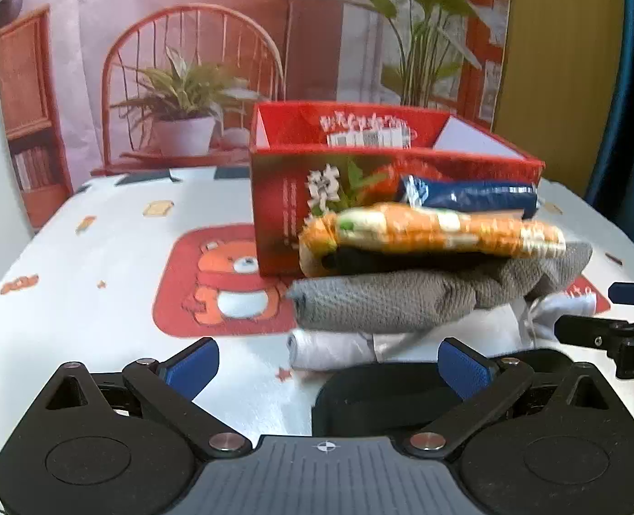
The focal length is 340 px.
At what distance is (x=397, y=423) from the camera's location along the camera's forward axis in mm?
184

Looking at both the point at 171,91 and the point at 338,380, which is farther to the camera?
the point at 171,91

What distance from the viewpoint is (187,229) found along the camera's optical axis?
38.8 cm

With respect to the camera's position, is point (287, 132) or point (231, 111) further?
point (231, 111)

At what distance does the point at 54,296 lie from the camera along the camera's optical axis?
274 mm

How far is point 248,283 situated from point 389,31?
572mm

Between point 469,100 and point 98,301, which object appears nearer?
point 98,301

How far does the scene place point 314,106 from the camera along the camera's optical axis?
0.431 meters

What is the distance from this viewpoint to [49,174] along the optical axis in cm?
61.5

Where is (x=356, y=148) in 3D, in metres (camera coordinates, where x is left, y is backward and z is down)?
(-0.032, -0.261, -0.087)

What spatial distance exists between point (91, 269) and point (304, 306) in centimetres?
26.2

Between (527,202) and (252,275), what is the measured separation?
0.260 metres

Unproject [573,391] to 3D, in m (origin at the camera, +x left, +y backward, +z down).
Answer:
(-0.070, -0.067, 0.037)

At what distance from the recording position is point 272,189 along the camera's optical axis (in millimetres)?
271

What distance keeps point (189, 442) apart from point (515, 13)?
87.2 cm

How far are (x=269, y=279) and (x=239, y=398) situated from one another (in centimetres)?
13.0

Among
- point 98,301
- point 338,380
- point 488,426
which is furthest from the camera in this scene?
point 98,301

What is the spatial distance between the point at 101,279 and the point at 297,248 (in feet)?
0.686

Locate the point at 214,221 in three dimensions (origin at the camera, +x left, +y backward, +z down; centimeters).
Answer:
(12.7, -40.4, -4.5)

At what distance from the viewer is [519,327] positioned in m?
0.253

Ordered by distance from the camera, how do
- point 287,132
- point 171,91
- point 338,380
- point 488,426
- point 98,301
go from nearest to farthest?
point 488,426
point 338,380
point 98,301
point 287,132
point 171,91

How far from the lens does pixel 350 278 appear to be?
0.729 feet

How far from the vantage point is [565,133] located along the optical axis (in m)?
0.595
